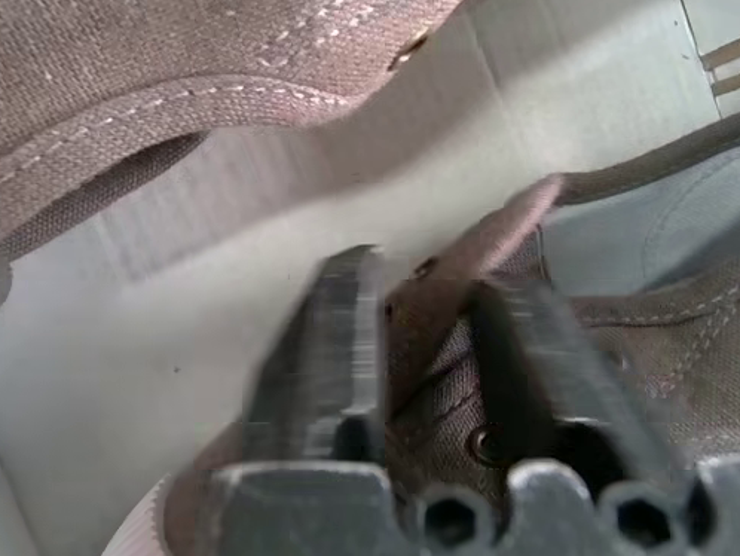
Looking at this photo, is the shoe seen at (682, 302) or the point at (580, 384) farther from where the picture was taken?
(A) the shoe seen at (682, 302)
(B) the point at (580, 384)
A
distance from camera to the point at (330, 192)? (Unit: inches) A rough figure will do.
5 inches
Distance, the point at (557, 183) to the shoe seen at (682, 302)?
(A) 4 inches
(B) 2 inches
B
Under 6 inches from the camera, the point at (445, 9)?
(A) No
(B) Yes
B
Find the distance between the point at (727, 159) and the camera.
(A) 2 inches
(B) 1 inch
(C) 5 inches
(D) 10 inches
C
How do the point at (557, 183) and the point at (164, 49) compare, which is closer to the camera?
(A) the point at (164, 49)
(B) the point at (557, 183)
A
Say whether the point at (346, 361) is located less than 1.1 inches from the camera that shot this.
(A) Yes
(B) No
B
